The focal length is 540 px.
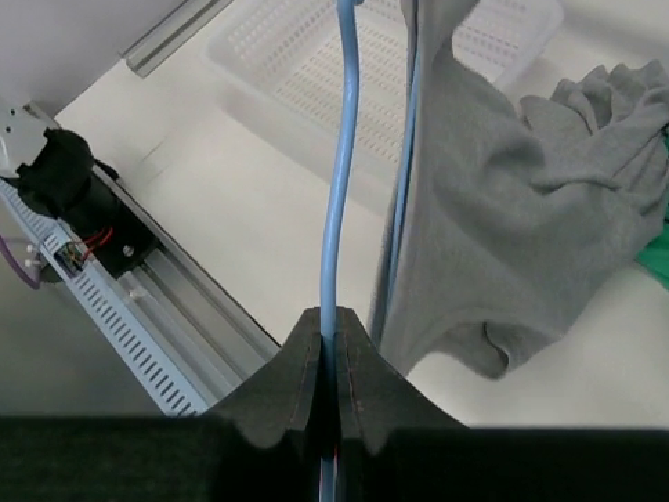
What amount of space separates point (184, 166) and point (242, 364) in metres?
0.292

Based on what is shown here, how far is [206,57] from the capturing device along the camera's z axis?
62.8 cm

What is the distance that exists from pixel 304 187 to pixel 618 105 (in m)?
0.345

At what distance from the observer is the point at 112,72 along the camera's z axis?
2.751 feet

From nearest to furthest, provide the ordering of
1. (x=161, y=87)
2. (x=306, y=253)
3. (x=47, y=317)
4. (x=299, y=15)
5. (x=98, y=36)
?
(x=306, y=253) → (x=47, y=317) → (x=299, y=15) → (x=161, y=87) → (x=98, y=36)

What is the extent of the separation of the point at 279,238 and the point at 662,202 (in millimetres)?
379

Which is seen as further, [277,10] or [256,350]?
[277,10]

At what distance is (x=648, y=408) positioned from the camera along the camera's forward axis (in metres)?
0.444

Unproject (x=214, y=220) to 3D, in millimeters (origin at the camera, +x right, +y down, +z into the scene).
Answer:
(-144, -36, 649)

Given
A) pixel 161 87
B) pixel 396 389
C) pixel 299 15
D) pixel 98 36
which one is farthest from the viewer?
pixel 98 36

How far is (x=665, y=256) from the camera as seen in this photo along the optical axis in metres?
0.467

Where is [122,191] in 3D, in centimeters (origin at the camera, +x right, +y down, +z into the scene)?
(-27.6, -7.7, 70.0)

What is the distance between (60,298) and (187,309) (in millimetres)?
181

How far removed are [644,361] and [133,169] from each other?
2.085 feet

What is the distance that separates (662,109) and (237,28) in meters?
0.480

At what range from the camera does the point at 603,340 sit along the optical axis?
478mm

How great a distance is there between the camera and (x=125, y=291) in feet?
2.068

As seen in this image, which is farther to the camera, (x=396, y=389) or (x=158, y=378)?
(x=158, y=378)

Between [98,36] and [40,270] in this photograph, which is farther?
[98,36]

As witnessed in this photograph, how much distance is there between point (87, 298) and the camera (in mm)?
639

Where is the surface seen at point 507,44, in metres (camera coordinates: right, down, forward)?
(0.196, -0.233, 0.608)

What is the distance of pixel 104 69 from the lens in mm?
903

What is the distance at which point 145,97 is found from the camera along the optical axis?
0.789 meters
